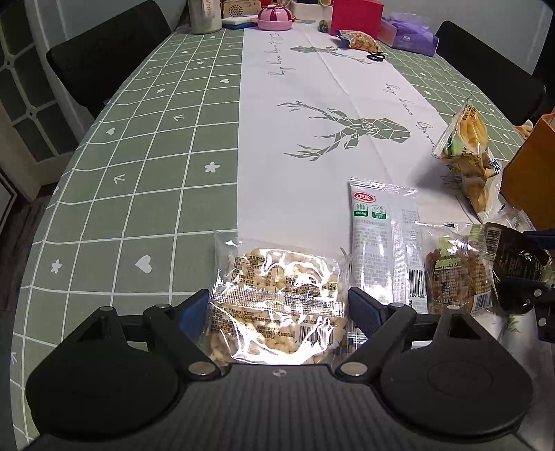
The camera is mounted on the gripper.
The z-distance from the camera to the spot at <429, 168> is 236 millimetres.
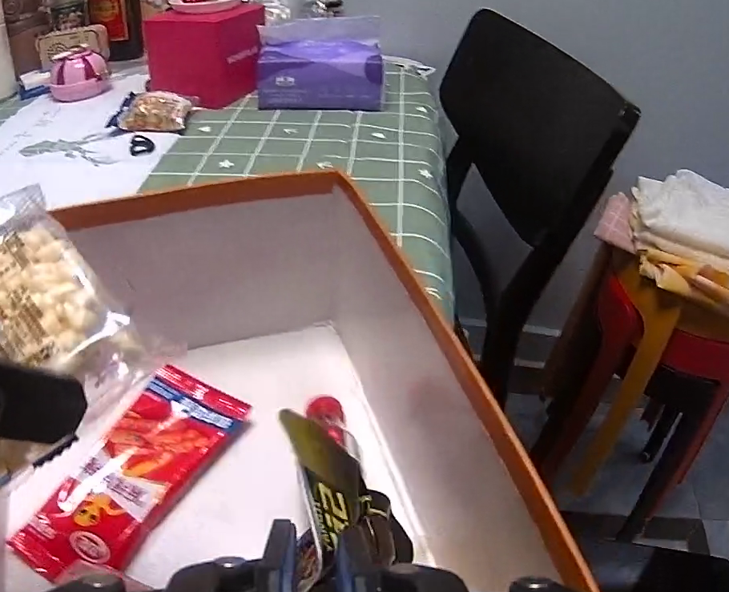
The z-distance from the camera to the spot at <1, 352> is 135 millimetres.
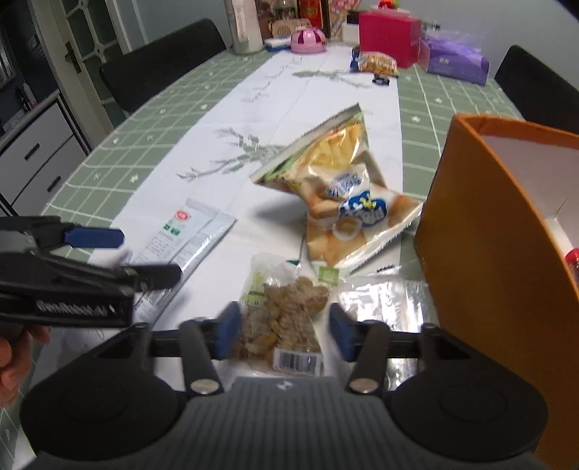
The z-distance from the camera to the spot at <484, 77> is 383 millimetres.
